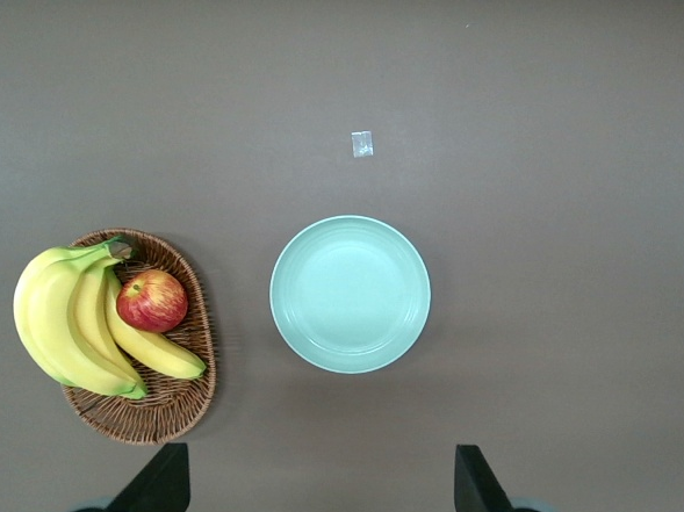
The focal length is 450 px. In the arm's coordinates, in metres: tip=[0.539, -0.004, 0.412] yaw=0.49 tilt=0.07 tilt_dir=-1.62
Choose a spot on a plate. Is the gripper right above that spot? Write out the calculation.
Plate: at (350, 279)
Going straight down, the gripper lands at: (356, 283)
Error right in the image ≈ -0.007 m
Error up in the image ≈ 0.005 m
Image right, in the arm's axes = (cos(yaw), sin(yaw)) = (cos(0.49), sin(0.49)) = (0.882, 0.471)
Image up, in the arm's axes = (-sin(yaw), cos(yaw)) = (-0.471, 0.882)
Move = error right × image right + error up × image up = -0.007 × (0.882, 0.471) + 0.005 × (-0.471, 0.882) = (-0.009, 0.001) m
New position = tip + move = (0.539, -0.004) + (-0.009, 0.001) = (0.530, -0.003) m
Distance to move = √((-0.009)² + 0.001²) = 0.009 m
Lined up (within 0.02 m)? 0.009 < 0.02, so yes
